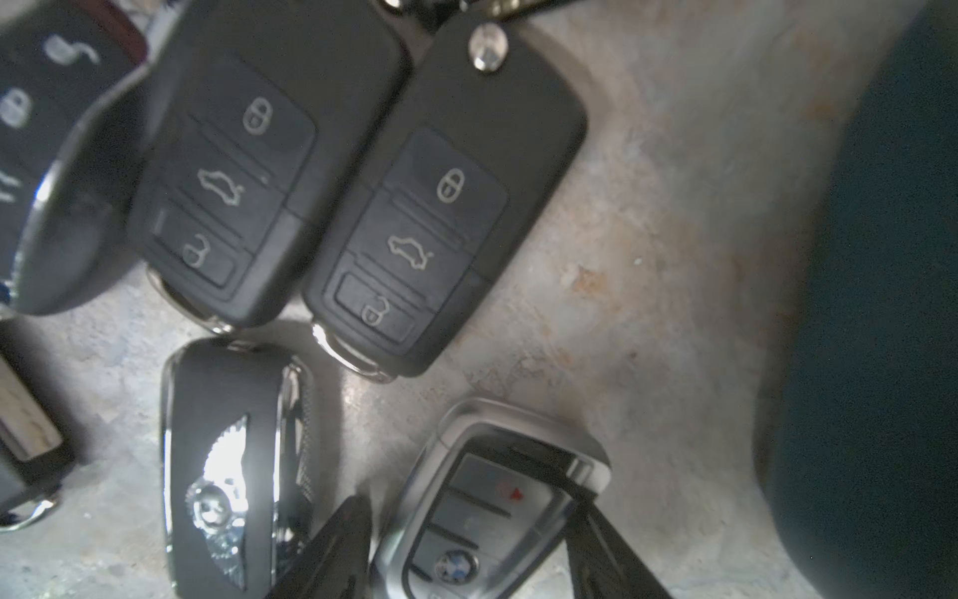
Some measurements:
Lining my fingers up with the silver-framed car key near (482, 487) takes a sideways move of 0.3 centimeters right.
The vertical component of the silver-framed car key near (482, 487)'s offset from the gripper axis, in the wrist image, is 1.4 centimeters up.
